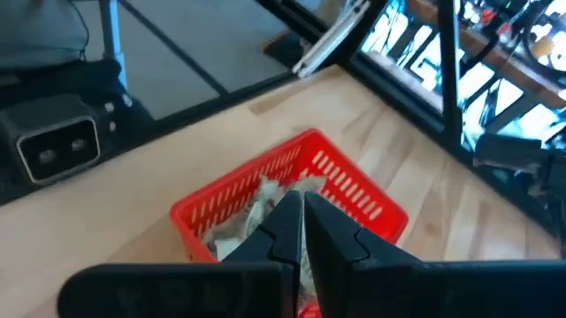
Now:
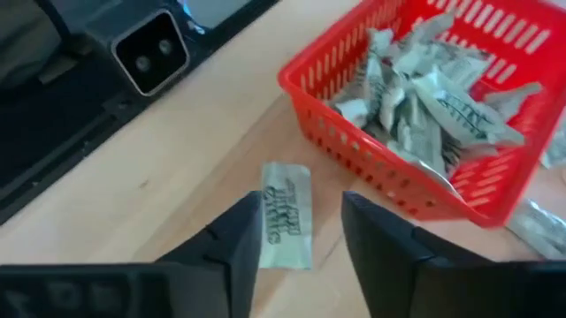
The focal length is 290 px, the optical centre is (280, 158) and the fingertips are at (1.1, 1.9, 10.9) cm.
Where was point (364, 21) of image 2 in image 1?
[259, 169]
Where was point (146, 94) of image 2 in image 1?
[37, 181]
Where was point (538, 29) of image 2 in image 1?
[376, 205]
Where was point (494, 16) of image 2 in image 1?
[352, 187]
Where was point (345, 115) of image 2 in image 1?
[219, 252]
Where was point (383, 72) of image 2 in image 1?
[263, 214]
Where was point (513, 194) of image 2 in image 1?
out of view
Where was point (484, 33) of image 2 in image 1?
[345, 195]
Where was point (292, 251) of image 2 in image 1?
out of view
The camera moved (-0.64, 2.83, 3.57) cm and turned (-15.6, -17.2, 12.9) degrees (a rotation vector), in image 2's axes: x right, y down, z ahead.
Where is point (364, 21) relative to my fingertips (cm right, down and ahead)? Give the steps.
In image 1: (259, 169)
Lens distortion: small
With the camera's turn undone = (259, 169) rotated by (15.6, 17.2, -12.9) degrees = (342, 83)
Parallax in y = 83 - 21 = 62 px
Pixels from centre = 83 - 158 = -75 px
Depth = (focal length * move down - pixels from centre * move ahead) / parallax = (290 * 2.83 - (-75) * 3.57) / 62 = (820.7 - (-267.75)) / 62 = 1088.45 / 62 = 17.6 cm
Right of the camera = (x - centre x) * depth / focal length = (364 - 280) * 17.6 / 290 = 5.1 cm
Down from the camera = (y - centre y) * depth / focal length = (21 - 158) * 17.6 / 290 = -8.3 cm
Offset = (right, down, depth) - fingertips = (5.1, -8.3, 17.6) - (1.1, 1.9, 10.9) = (4.0, -10.2, 6.7) cm
Between the fingers? no
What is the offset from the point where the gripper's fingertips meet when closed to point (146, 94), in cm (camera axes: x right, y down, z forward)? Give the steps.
In image 1: (37, 181)
Lens distortion: small
With the camera's turn undone = (37, 181) rotated by (15.6, 17.2, -12.9) degrees = (160, 140)
Parallax in y = 140 - 94 = 46 px
Pixels from centre = 140 - 158 = -18 px
Depth = (focal length * move down - pixels from centre * move ahead) / parallax = (290 * 2.83 - (-18) * 3.57) / 46 = (820.7 - (-64.26)) / 46 = 884.96 / 46 = 19.2 cm
Right of the camera = (x - centre x) * depth / focal length = (146 - 280) * 19.2 / 290 = -8.9 cm
Down from the camera = (y - centre y) * depth / focal length = (94 - 158) * 19.2 / 290 = -4.2 cm
Offset = (right, down, depth) - fingertips = (-8.9, -4.2, 19.2) - (1.1, 1.9, 10.9) = (-10.0, -6.1, 8.3) cm
Between the fingers? no
